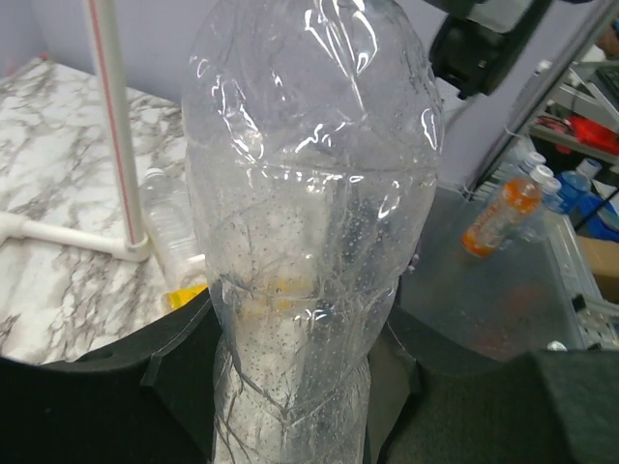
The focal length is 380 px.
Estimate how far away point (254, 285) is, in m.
0.097
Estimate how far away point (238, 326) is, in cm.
10.2
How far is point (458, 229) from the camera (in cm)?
83.1
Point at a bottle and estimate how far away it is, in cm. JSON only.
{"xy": [518, 198], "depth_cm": 66.6}
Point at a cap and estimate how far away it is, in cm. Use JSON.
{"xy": [540, 174], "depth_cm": 65.6}
